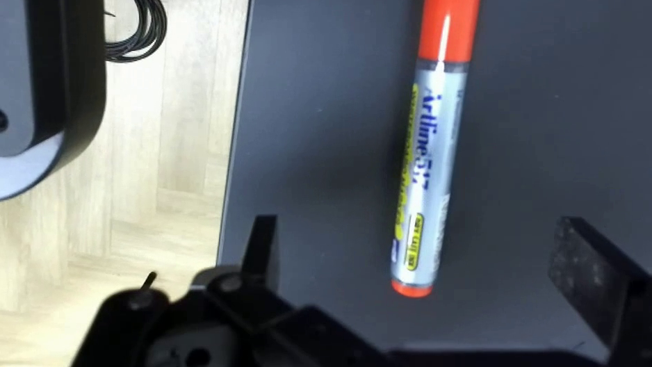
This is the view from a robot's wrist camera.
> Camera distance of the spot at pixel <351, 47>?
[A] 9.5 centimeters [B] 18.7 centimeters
B
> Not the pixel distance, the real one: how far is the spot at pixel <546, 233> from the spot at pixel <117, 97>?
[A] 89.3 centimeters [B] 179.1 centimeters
A
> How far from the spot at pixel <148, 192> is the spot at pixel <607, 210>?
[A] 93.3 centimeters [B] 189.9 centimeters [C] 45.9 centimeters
A
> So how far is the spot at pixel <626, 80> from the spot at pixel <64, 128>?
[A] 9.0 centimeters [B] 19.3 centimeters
B
